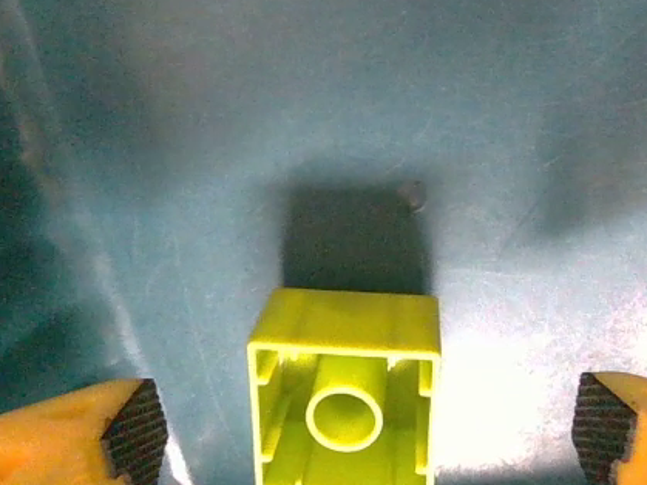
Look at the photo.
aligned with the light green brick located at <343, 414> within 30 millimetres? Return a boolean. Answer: true
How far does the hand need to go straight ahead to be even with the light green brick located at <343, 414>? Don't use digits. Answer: twelve millimetres
